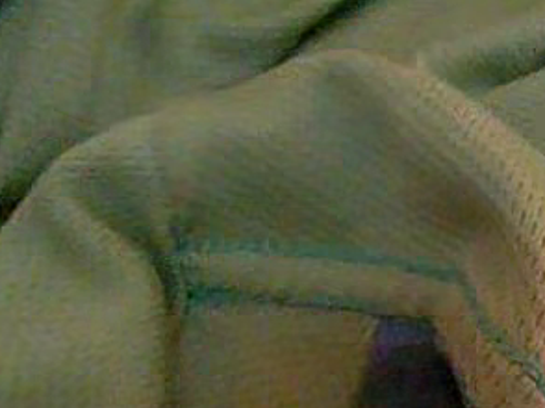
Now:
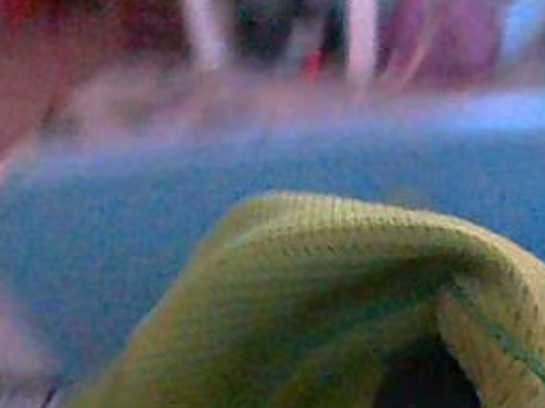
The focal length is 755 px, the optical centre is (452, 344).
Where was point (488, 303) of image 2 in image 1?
moved
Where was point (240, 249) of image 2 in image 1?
moved
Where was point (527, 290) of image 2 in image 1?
moved
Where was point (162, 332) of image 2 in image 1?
moved
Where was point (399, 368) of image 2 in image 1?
on the gripper
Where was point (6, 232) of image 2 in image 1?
out of view
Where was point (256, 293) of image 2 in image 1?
moved
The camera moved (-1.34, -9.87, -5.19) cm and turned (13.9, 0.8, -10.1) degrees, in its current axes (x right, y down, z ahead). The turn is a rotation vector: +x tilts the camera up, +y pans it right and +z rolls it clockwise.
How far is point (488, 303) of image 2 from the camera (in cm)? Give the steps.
In image 1: it moved, so can't triangulate
Depth by eye ~ 7.4 cm
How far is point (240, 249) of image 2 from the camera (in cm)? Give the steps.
In image 1: it moved, so can't triangulate
Depth by eye ~ 8.0 cm
